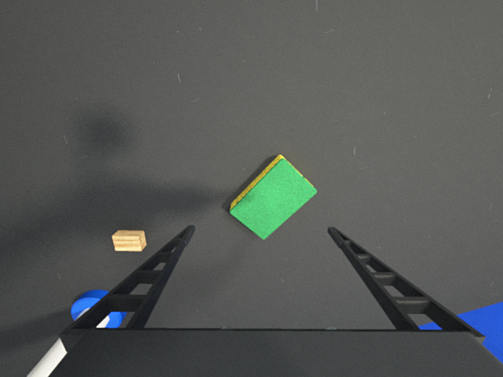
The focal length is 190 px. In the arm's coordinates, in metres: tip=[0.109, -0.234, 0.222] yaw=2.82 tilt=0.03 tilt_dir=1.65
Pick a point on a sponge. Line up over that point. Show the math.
Sponge: at (272, 197)
Where the gripper would land: (255, 177)
Error right in the picture ≈ 0.023 m
Error up in the picture ≈ -0.021 m
Picture right, in the arm's axes = (cos(yaw), sin(yaw)) = (cos(2.82), sin(2.82)) = (-0.949, 0.316)
Picture up, in the arm's axes = (-sin(yaw), cos(yaw)) = (-0.316, -0.949)
Move = error right * picture right + error up * picture up = 0.023 * (-0.949, 0.316) + (-0.021) * (-0.316, -0.949) = (-0.015, 0.027) m
Goal = tip + move = (0.109, -0.234) + (-0.015, 0.027) = (0.094, -0.207) m
Length of the move = sqrt((-0.015)^2 + 0.027^2) = 0.031 m
Lined up to begin with (within 0.02 m)? 0.031 >= 0.02, so no
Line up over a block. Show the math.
Block: at (129, 240)
Where the gripper would land: (255, 177)
Error right in the picture ≈ -0.195 m
Error up in the picture ≈ -0.101 m
Picture right, in the arm's axes = (cos(yaw), sin(yaw)) = (cos(2.82), sin(2.82)) = (-0.949, 0.316)
Picture up, in the arm's axes = (-sin(yaw), cos(yaw)) = (-0.316, -0.949)
Move = error right * picture right + error up * picture up = -0.195 * (-0.949, 0.316) + (-0.101) * (-0.316, -0.949) = (0.217, 0.034) m
Goal = tip + move = (0.109, -0.234) + (0.217, 0.034) = (0.326, -0.200) m
Length of the move = sqrt(0.217^2 + 0.034^2) = 0.220 m
Lined up to begin with (within 0.02 m)? 0.220 >= 0.02, so no
